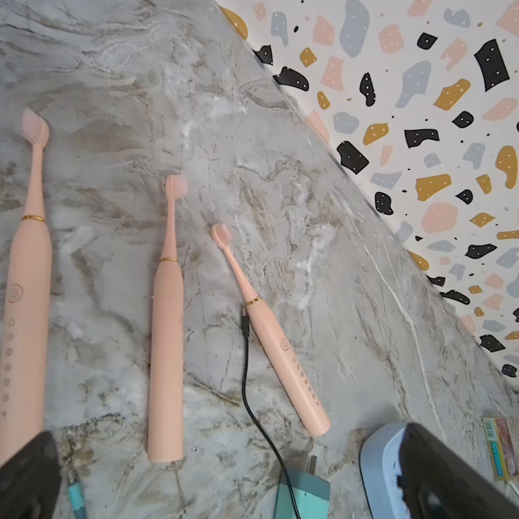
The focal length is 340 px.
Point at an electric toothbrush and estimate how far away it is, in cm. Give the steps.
Location: (280, 359)
Edge pixels: (214, 225), (322, 434)
Apparent size = √((322 − 214)² + (434 − 225)²) = 235 px
Real size ≈ 20.9 cm
Depth = focal length × real size ÷ apparent size = 340 × 20.9 ÷ 235 = 30.2 cm
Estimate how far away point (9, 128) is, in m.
0.241
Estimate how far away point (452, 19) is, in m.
0.387
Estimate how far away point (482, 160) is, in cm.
47.7
